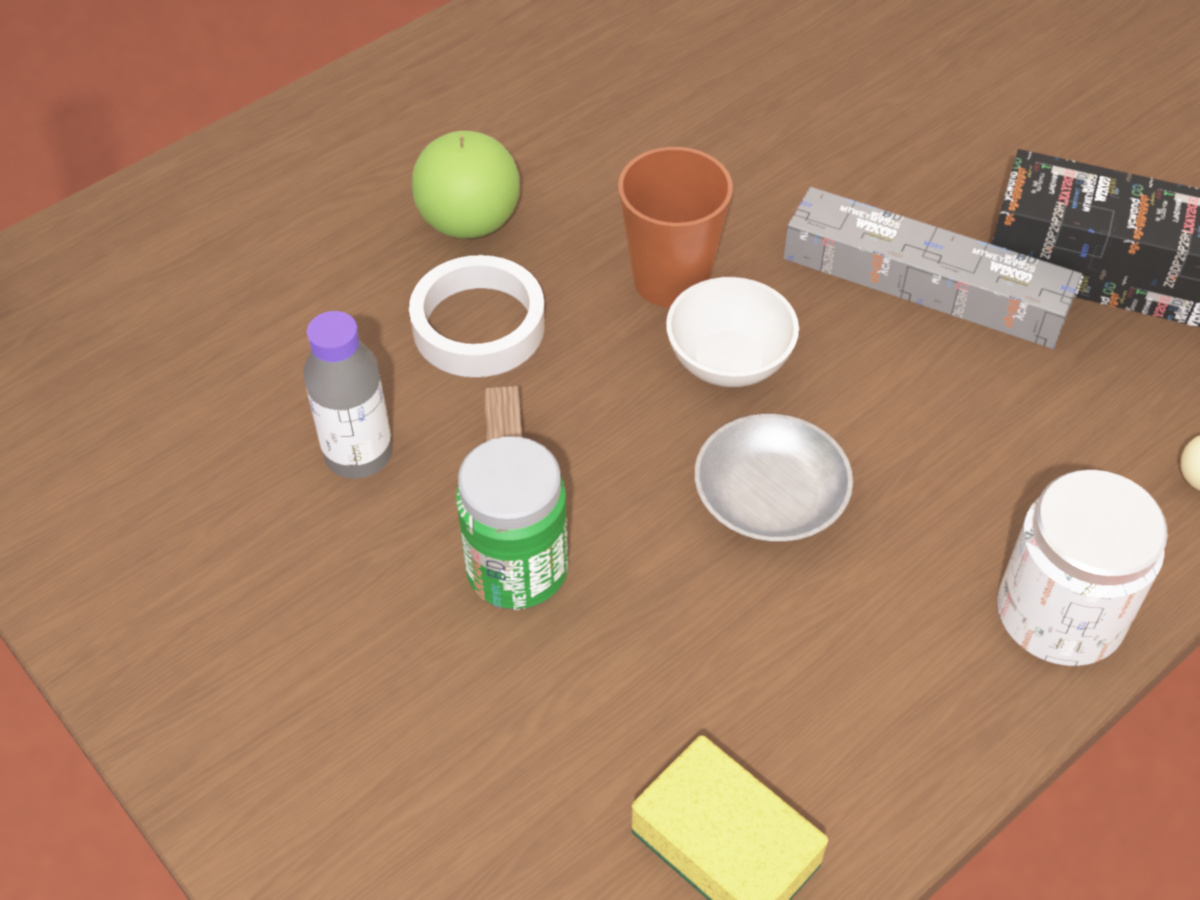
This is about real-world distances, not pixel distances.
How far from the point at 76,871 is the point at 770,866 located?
1263mm

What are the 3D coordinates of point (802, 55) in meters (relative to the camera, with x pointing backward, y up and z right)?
(-1.298, 0.331, 0.170)

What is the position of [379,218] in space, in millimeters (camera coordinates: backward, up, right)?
(-1183, 177, -169)

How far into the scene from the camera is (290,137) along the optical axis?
1.239 m

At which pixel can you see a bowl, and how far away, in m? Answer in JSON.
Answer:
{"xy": [773, 477], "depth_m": 1.028}

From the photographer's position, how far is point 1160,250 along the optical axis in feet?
3.510

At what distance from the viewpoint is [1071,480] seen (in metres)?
0.902

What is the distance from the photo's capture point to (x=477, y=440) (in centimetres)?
105.3

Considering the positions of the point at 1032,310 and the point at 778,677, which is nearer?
the point at 778,677

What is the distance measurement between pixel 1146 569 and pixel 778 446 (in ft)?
0.862

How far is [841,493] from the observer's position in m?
1.005

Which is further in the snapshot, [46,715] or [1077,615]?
[46,715]

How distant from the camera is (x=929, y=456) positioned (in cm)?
104.3

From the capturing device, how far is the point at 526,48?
130.5cm

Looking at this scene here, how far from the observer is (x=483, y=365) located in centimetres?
107.8

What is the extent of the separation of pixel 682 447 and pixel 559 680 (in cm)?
19.5

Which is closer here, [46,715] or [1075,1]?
[1075,1]

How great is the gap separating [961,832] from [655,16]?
0.759m
